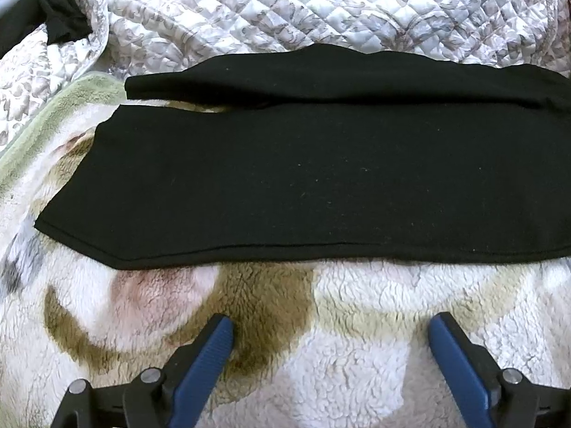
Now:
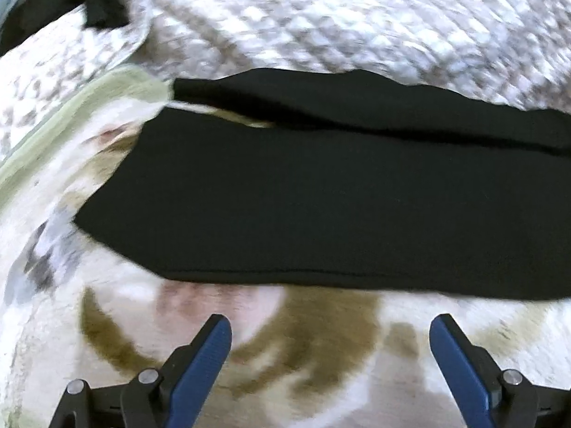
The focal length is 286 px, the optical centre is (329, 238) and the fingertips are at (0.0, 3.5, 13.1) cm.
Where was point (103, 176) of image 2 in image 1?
[63, 180]
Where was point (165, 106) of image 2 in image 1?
[120, 105]
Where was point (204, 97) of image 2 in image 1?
[158, 91]
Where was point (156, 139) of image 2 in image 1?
[111, 138]
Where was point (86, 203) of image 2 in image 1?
[46, 207]
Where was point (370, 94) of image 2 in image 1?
[332, 65]
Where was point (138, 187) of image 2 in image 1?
[95, 185]
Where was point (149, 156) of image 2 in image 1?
[106, 155]
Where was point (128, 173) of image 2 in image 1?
[87, 174]
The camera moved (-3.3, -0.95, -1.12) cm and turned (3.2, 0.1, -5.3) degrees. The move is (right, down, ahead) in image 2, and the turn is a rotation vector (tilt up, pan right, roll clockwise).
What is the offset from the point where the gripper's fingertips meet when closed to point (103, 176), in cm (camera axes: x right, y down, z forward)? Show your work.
In image 1: (63, 180)
Lens distortion: too large to triangulate
Depth by eye ~ 16.1 cm
Right of the camera ~ -16.9 cm
Down from the camera ~ -4.6 cm
Offset = (right, down, depth) - fingertips = (-16.9, -4.6, 16.1) - (0.0, 3.5, 13.1) = (-16.9, -8.1, 3.0) cm
Would closing now pinch that exact spot? no
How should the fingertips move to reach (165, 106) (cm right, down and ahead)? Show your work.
In image 1: (120, 105)
Lens distortion: too large to triangulate
Depth by eye ~ 21.5 cm
Right of the camera ~ -15.3 cm
Down from the camera ~ -12.4 cm
Offset = (right, down, depth) - fingertips = (-15.3, -12.4, 21.5) - (0.0, 3.5, 13.1) = (-15.3, -15.9, 8.4) cm
Would closing now pinch that exact spot? no
